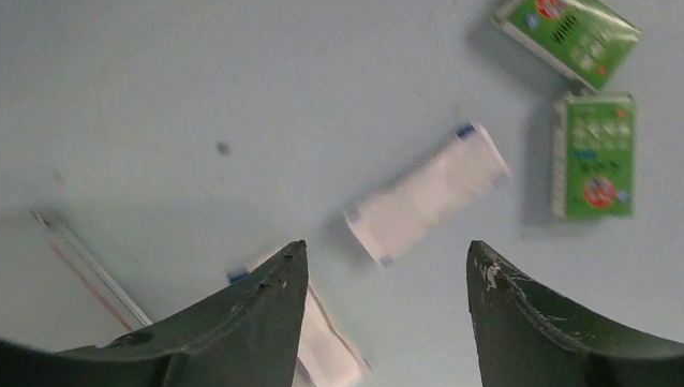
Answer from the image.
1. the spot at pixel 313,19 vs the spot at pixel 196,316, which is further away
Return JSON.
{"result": "spot at pixel 313,19"}
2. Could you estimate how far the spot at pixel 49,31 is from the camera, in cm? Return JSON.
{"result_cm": 25.1}
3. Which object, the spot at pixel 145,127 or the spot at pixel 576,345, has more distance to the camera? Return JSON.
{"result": "spot at pixel 145,127"}
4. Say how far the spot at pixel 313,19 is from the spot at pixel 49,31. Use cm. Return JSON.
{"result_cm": 13.5}
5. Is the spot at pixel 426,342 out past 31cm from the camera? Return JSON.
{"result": false}
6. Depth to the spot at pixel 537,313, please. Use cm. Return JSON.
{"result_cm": 8.3}
